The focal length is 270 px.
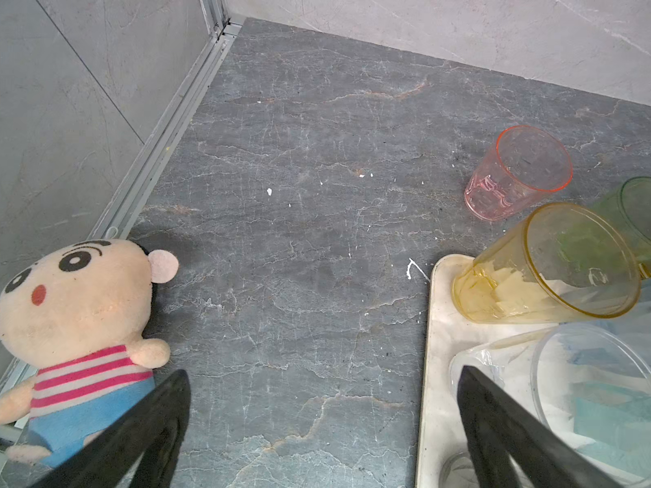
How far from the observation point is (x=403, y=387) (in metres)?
0.291

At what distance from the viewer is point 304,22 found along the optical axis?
486 millimetres

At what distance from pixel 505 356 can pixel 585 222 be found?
0.389ft

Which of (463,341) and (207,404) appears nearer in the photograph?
(207,404)

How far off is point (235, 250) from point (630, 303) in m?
0.347

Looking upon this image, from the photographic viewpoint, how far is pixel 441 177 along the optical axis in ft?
1.263

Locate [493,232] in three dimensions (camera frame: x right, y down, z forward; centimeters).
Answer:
(22.2, -1.5, 36.0)

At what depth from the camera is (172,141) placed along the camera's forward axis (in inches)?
15.10

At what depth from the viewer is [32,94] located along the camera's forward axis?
0.272 metres

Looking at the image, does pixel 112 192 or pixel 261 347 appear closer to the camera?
pixel 261 347

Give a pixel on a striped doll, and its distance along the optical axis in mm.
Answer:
(75,305), 219 mm

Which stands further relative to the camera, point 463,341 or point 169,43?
point 169,43

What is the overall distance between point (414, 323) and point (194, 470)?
0.835 feet

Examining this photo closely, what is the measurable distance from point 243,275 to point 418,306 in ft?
0.681

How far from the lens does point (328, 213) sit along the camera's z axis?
35.6cm

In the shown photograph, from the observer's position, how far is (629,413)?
17.3 cm

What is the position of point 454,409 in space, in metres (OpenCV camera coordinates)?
(0.132, 0.158, 0.284)

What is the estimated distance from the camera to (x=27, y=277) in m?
0.224
